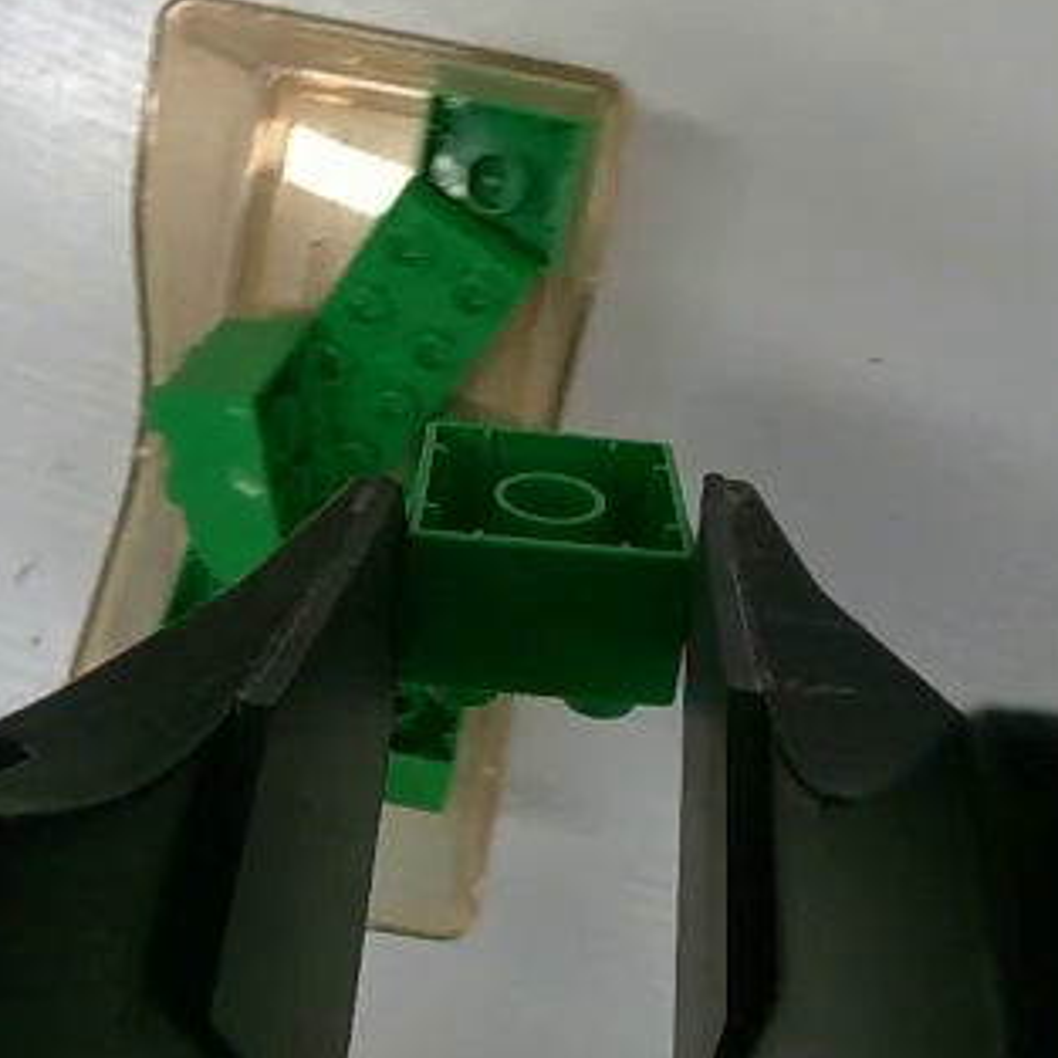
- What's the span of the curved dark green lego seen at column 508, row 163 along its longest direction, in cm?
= 3.4
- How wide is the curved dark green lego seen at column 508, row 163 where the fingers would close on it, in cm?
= 2.2
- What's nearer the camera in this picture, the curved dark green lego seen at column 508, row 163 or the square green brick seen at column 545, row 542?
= square green brick
